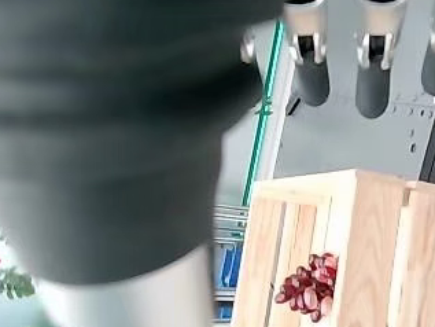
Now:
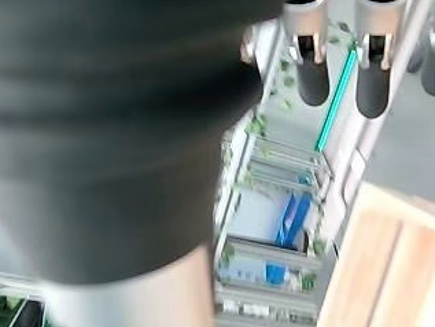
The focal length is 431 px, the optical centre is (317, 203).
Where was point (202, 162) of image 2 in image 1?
on the gripper
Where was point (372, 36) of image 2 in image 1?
on the gripper
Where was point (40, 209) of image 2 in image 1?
on the gripper
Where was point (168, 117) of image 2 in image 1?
on the gripper
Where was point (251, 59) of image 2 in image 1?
on the gripper
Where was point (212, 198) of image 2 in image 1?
on the gripper
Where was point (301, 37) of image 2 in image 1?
on the gripper
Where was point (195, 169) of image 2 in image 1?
on the gripper
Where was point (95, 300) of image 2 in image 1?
on the gripper
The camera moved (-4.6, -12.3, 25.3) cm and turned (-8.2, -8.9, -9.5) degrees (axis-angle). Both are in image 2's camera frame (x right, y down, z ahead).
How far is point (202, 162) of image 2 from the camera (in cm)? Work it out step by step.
Same point in image 1: it moves with the camera, so can't triangulate
Depth: about 6.6 cm
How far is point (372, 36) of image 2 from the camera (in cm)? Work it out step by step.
Same point in image 1: it moves with the camera, so can't triangulate
Depth: about 16.0 cm
